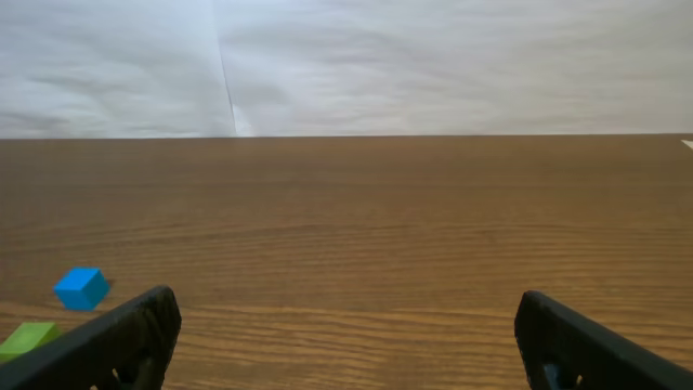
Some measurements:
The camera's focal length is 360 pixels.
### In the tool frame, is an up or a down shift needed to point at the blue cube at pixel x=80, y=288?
down

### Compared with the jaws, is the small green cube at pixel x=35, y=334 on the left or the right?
left

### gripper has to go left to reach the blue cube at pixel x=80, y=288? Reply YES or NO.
YES

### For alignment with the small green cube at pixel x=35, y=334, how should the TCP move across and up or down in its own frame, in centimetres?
23.6 cm to the left, 14.2 cm down

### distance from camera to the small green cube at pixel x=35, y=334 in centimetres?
26.5 cm

